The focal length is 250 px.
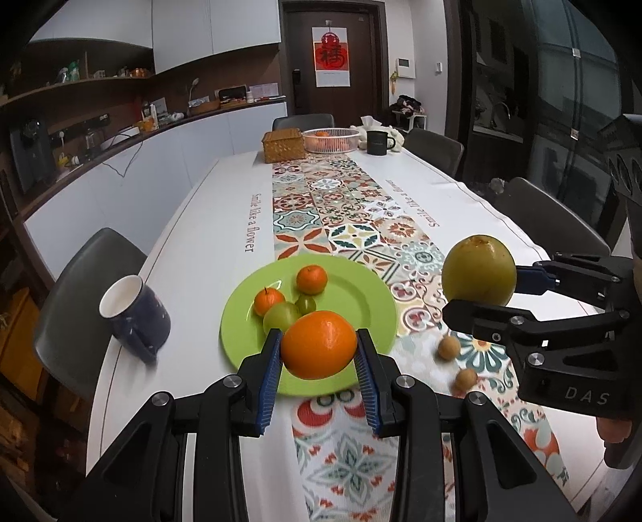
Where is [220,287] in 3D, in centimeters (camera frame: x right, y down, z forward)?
(-15.5, 2.3, 37.1)

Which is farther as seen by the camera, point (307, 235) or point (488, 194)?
point (488, 194)

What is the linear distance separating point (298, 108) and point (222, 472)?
2.526m

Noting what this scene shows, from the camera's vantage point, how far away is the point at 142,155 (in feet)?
3.346

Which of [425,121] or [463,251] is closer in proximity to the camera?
[463,251]

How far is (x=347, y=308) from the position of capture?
31.7cm

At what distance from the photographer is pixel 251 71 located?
1.510 m

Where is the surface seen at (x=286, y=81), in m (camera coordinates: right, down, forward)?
(-0.275, -1.646, 1.640)

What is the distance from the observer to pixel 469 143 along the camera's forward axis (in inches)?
61.22

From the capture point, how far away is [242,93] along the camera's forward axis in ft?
5.188

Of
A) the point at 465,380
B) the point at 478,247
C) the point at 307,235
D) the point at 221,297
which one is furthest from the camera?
the point at 307,235

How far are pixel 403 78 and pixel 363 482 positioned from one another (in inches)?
104.96

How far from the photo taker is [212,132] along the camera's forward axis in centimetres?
158.4

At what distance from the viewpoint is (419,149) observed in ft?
2.918

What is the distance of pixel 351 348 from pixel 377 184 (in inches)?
24.79

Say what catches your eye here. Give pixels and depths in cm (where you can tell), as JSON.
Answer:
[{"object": "dark blue mug", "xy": [138, 317], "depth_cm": 24.2}, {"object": "green plate", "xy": [363, 299], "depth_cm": 32.1}, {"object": "white wire basket", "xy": [329, 140]}, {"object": "black mug", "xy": [378, 141], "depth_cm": 85.3}, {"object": "dark door", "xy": [297, 48]}, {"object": "patterned runner", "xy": [341, 224], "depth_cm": 48.5}]

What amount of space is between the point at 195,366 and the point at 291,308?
14.7 centimetres

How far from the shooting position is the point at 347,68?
1.747 metres
